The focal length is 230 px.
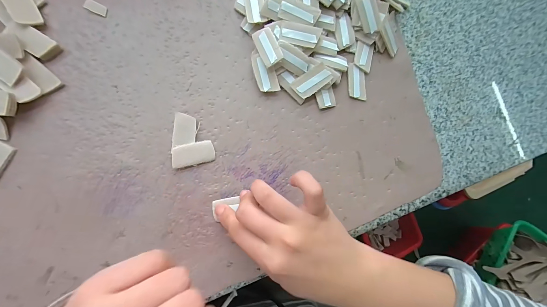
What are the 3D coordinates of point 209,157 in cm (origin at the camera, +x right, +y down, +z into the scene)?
(-6.9, 0.5, 25.0)

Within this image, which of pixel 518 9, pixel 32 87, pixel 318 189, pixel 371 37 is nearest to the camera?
pixel 318 189

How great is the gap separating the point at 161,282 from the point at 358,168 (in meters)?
0.22

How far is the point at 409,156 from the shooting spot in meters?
0.28

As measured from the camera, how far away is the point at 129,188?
0.24 m

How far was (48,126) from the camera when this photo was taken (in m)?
0.23

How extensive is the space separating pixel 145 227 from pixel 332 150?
0.22 meters

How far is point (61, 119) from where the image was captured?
0.23 meters

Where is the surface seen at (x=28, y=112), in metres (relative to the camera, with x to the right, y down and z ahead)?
(-0.243, -0.041, 0.230)

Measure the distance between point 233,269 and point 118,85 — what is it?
229 millimetres

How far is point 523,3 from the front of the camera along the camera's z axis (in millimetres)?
324

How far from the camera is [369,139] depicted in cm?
27.8

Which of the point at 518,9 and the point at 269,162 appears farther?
the point at 518,9

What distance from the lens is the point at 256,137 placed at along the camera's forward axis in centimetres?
26.1

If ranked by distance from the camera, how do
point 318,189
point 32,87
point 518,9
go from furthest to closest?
point 518,9
point 32,87
point 318,189

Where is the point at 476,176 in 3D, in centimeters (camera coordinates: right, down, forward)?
(25.6, 2.9, 29.3)

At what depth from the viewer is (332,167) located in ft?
0.89

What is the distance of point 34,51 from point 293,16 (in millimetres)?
260

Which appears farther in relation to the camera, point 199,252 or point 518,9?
point 518,9

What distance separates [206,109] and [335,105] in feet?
0.48

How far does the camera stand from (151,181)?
0.24m

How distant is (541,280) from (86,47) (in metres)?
1.35
